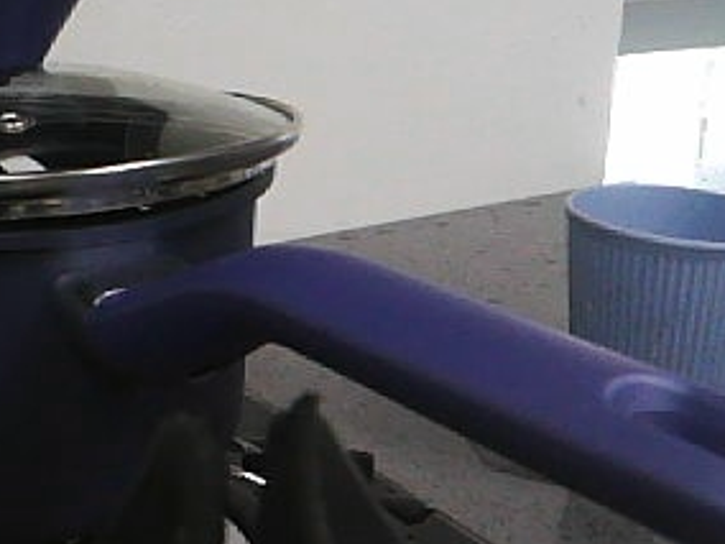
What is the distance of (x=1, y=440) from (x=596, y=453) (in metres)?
0.149

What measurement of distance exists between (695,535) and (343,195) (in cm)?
62.5

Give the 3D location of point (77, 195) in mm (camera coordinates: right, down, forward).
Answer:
(-61, -16, 266)

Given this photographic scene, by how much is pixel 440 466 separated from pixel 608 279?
10.4 centimetres

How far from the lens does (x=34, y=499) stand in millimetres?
283

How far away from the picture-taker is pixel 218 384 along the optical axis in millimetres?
314

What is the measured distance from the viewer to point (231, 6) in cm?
68.7

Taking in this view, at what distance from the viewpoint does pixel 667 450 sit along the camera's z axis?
0.174 m

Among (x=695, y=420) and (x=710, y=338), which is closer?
(x=695, y=420)

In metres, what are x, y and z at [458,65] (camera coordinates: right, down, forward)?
(0.063, -0.135, 0.820)

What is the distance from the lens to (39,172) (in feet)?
0.870

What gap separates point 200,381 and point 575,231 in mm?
218

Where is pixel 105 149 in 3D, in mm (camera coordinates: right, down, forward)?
(-59, -28, 283)

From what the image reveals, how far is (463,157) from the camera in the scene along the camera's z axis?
0.848 meters

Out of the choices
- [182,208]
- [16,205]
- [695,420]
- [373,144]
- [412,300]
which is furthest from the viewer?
[373,144]

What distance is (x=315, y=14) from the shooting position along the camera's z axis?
0.729m

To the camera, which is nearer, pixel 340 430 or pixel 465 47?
pixel 340 430

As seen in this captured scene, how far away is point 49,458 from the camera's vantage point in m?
0.282

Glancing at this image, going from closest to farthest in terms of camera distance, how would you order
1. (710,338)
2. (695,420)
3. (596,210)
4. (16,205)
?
(695,420), (16,205), (710,338), (596,210)

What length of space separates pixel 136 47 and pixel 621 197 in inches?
10.70

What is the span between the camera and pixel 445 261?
750 mm

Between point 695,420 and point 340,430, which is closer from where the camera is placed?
point 695,420

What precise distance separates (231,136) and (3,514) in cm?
10.1
